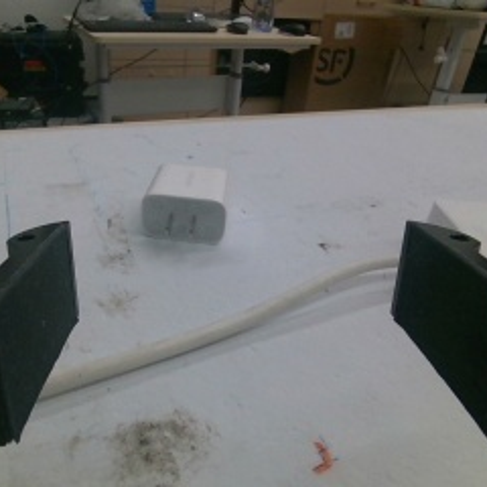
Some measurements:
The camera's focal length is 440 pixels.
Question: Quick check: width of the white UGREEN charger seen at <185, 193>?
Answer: 4.4 cm

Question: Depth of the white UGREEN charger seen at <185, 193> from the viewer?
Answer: 24.2 cm

